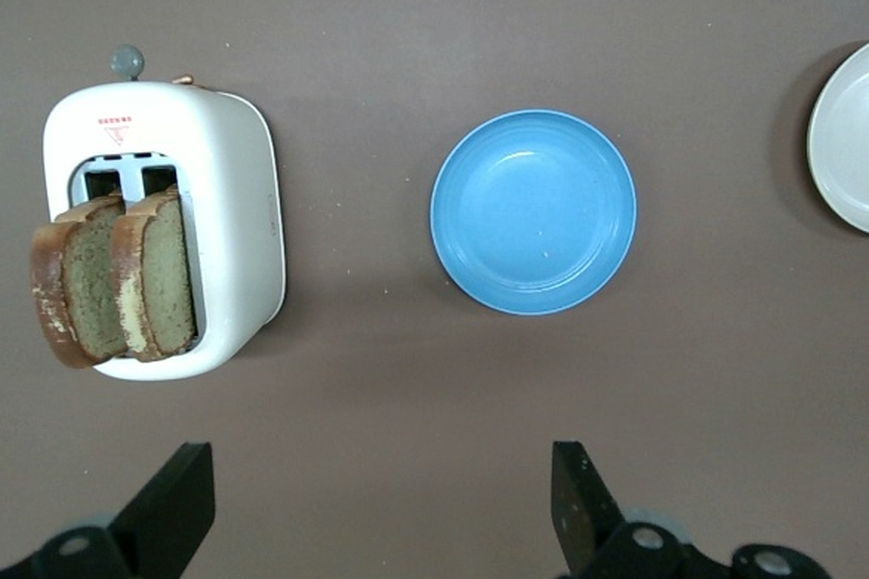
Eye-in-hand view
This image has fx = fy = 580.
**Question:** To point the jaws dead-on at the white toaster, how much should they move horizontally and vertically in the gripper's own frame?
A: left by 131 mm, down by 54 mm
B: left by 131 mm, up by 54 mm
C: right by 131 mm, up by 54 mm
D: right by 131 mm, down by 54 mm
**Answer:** B

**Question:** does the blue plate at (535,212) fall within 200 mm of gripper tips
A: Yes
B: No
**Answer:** B

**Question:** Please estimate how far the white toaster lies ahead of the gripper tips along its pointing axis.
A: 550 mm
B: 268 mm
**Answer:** B

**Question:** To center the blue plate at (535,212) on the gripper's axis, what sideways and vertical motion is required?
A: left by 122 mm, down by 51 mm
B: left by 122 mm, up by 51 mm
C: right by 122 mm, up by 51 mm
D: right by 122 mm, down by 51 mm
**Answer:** C

